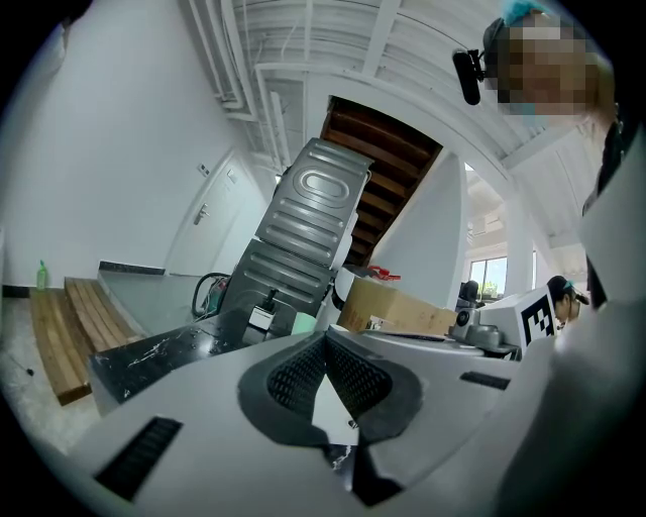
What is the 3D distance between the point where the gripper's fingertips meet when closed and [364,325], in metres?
0.632

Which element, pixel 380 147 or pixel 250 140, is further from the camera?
pixel 250 140

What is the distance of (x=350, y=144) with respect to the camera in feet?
4.561

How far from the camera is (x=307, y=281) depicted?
792 mm

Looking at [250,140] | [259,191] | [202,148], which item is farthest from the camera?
[259,191]

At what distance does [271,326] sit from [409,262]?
1.436 metres

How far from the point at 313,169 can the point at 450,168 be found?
4.616 ft

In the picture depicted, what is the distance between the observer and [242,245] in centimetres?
318.7

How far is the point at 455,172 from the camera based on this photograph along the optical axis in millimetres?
1049

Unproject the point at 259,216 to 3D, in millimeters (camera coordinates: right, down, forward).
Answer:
(-1556, -1019, 3482)

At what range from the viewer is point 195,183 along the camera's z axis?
145.5cm

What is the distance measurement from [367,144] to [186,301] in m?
2.668

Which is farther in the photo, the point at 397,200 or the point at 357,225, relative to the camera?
the point at 357,225

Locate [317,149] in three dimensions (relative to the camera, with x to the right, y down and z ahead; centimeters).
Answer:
(-4.2, -72.7, 89.3)

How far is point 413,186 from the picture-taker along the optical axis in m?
1.540

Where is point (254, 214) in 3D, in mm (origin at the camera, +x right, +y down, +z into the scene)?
(-1561, -993, 3209)

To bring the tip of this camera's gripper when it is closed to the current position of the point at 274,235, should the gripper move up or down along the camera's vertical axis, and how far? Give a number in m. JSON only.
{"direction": "up", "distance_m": 0.177}

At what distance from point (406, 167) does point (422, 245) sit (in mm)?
908

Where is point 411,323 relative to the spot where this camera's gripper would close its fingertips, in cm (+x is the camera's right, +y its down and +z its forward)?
(35.3, 21.7, 43.9)

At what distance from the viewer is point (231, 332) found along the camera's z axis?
327 millimetres

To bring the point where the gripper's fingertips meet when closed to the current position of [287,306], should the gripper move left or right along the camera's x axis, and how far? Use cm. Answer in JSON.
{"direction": "left", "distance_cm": 20.0}

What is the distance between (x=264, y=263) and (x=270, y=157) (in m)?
2.227

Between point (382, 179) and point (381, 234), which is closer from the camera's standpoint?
point (382, 179)

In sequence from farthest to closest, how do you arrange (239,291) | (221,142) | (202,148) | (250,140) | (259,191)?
(259,191) → (250,140) → (221,142) → (202,148) → (239,291)

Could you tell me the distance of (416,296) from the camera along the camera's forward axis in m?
1.142

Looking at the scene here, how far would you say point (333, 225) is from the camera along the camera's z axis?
33.21 inches

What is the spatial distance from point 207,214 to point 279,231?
1885 mm
